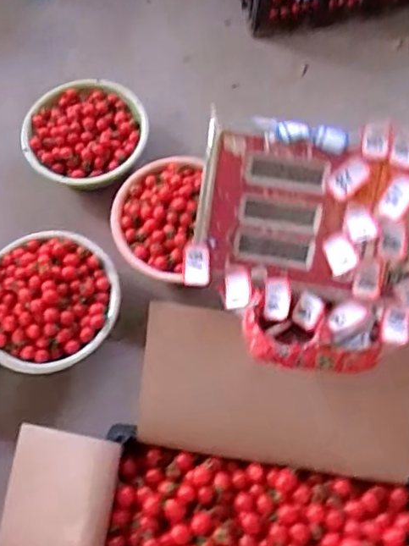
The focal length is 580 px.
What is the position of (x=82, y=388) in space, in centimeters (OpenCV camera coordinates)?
(-22.1, 20.7, 107.3)

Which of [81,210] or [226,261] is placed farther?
[81,210]

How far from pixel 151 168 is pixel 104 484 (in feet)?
2.013

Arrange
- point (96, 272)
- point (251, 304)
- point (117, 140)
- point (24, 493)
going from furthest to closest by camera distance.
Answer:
1. point (117, 140)
2. point (96, 272)
3. point (24, 493)
4. point (251, 304)

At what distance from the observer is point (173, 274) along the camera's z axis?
1.068 metres

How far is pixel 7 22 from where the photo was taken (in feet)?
4.796

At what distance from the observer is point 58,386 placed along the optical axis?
3.506ft

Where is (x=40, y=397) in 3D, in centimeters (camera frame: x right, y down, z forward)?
(-29.5, 22.1, 106.6)

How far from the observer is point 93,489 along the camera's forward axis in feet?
2.473

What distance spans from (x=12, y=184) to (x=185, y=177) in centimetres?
47.1

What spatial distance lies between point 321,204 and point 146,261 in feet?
2.011

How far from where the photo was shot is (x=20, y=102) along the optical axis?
1.377 metres

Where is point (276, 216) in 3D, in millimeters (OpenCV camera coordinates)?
(64, -51, 516)

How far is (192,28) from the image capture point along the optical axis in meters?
1.417

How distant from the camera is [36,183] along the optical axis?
53.31 inches

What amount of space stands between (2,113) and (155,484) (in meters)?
0.963

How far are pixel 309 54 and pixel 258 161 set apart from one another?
99.5 centimetres

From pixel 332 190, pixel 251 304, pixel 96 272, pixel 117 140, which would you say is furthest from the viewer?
pixel 117 140

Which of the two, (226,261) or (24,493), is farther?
(24,493)

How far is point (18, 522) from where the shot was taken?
741mm

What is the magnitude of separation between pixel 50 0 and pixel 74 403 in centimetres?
103.7

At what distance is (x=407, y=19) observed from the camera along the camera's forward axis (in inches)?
55.35

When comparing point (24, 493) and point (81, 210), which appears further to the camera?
point (81, 210)
